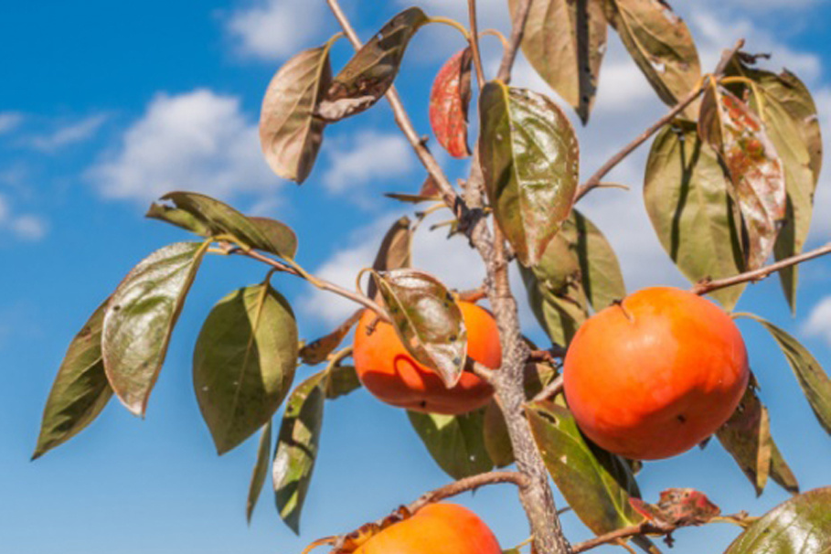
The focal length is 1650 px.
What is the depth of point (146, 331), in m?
0.665
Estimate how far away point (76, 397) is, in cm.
68.9
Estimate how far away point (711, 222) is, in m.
0.786
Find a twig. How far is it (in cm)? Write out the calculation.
Pixel: (655, 125)
Opposite edges: (575, 197), (742, 46)
Span in pixels = sqrt((742 - 575)^2 + (197 - 46)^2) = 225 px
Physical span: about 9.9 cm
Distance from the camera = focal length * physical span / span in pixels = 1650 * 9.9 / 225 = 72.6 cm
